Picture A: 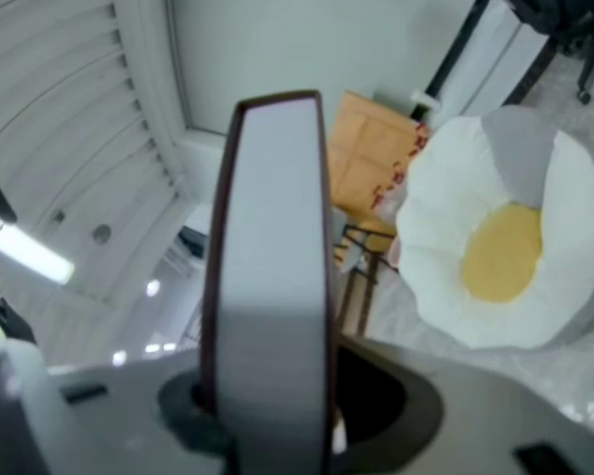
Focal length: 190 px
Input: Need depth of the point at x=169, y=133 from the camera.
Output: Looking through the camera, the point at x=169, y=133 is about 1.70 m away.
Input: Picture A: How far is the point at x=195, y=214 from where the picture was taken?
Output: The point at x=195, y=214 is at a depth of 3.20 m.
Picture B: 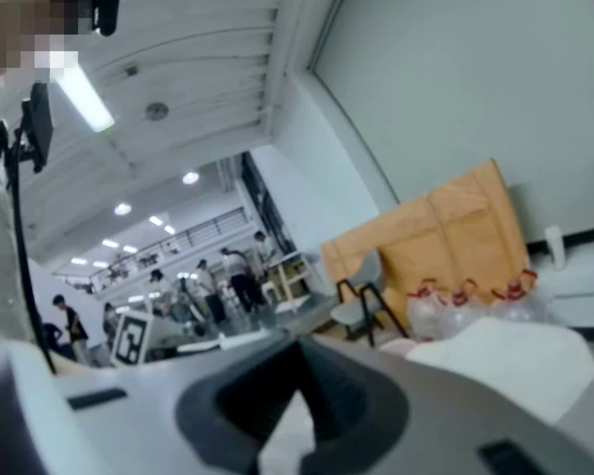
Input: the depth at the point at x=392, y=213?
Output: The picture puts the point at x=392, y=213 at a depth of 1.19 m.
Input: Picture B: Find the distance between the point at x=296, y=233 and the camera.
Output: The z-distance from the camera to the point at x=296, y=233 is 3.19 m.
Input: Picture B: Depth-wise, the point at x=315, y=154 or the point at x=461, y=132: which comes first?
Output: Of the point at x=461, y=132 and the point at x=315, y=154, the one nearer the lens is the point at x=461, y=132.
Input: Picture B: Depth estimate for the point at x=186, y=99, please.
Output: The point at x=186, y=99 lies at roughly 1.53 m from the camera.
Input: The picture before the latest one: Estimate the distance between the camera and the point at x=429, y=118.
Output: The estimated depth of the point at x=429, y=118 from the camera is 1.00 m.
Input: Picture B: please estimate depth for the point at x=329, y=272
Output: From the lens, the point at x=329, y=272 is about 2.41 m away.
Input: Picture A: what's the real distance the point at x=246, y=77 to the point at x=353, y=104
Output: The Euclidean distance from the point at x=246, y=77 to the point at x=353, y=104 measures 0.91 m.
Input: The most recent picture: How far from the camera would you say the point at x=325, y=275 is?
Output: By my estimate, the point at x=325, y=275 is 2.56 m from the camera.
